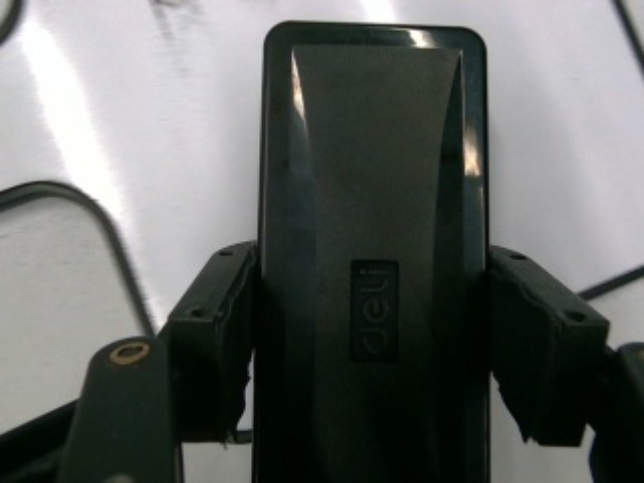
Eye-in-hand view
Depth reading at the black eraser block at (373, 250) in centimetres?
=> 8.0
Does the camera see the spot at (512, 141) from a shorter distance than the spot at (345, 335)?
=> no
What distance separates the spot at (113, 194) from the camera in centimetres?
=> 11.6
